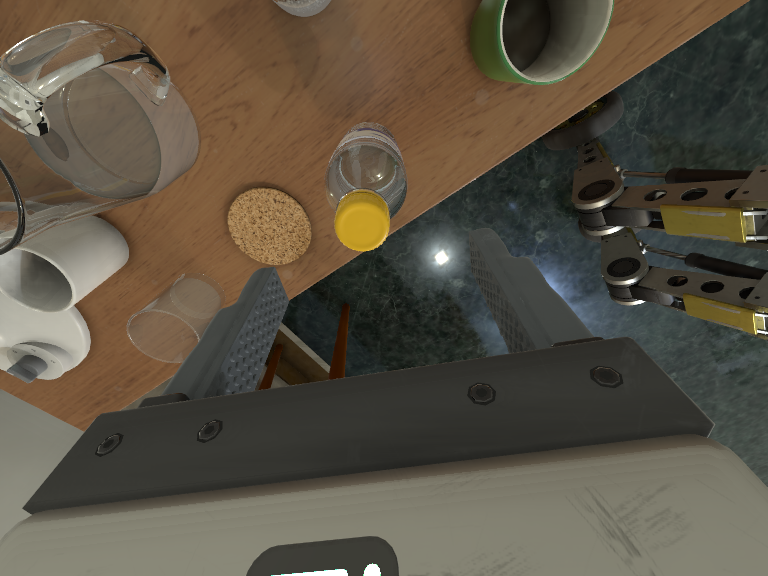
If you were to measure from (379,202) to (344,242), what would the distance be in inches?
1.17

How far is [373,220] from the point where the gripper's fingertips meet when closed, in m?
0.042

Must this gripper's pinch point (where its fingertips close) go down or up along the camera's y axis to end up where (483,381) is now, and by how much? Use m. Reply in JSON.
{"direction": "down", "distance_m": 0.026}

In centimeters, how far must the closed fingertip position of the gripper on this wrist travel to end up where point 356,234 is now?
4.2

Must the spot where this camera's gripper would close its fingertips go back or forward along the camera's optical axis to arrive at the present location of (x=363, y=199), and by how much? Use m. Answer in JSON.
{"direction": "forward", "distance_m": 0.027}

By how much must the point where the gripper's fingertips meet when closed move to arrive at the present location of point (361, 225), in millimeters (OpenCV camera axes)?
(-8, -25, 33)

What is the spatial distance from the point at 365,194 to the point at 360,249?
0.101 feet

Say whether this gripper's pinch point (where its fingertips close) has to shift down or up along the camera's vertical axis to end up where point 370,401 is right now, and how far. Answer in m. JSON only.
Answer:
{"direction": "down", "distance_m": 0.030}

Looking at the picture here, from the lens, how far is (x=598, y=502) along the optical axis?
0.041 metres

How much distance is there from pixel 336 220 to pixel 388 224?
1.13 inches

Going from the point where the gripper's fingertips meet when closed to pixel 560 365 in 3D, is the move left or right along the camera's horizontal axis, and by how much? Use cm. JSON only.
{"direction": "right", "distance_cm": 3.6}

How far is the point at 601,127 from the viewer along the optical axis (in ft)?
2.954

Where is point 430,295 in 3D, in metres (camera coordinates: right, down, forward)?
(0.199, 0.032, 1.432)

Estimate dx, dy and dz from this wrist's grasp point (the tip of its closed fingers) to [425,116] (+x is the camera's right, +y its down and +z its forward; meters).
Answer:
(0.048, -0.170, 0.198)

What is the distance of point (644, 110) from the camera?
3.505 ft

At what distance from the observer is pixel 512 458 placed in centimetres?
4.8

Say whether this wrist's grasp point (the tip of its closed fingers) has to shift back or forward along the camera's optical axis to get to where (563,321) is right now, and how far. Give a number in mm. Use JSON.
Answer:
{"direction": "back", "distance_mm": 66}

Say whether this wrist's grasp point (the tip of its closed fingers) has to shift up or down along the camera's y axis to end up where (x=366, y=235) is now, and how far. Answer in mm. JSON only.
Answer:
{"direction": "up", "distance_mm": 20}

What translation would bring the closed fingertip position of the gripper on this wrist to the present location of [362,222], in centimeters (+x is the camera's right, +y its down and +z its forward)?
(-0.7, -2.7, 3.2)

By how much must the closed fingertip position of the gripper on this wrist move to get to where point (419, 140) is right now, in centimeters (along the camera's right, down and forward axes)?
(4.3, -15.1, 21.0)
